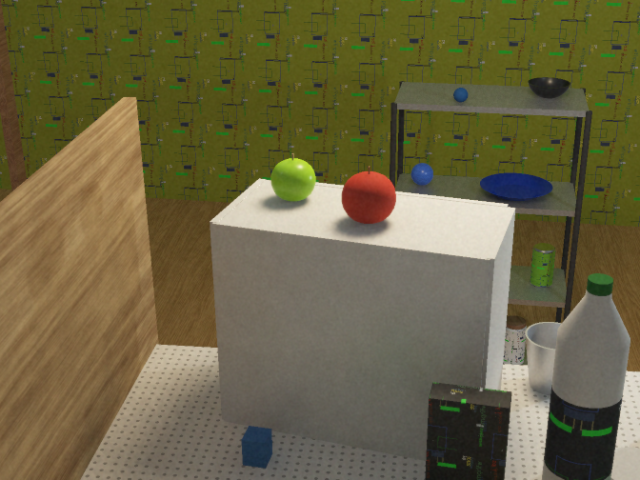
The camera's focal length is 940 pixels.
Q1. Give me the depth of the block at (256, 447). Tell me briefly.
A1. The block at (256, 447) sits 1.30 m from the camera.

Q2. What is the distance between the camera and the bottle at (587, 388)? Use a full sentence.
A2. The distance between the lens and the bottle at (587, 388) is 1.15 m.

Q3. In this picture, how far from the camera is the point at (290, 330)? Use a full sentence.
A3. The distance from the camera to the point at (290, 330) is 1.31 m.

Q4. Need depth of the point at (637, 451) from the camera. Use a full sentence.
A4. The point at (637, 451) appears at a camera distance of 1.32 m.

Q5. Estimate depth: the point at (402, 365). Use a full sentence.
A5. The photo places the point at (402, 365) at a depth of 1.27 m.

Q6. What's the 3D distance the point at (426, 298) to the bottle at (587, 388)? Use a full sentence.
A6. distance from the point at (426, 298) to the bottle at (587, 388) is roughly 0.23 m

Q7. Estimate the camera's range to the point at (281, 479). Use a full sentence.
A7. From the lens, the point at (281, 479) is about 1.28 m away.

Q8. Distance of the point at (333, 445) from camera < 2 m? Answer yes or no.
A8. yes

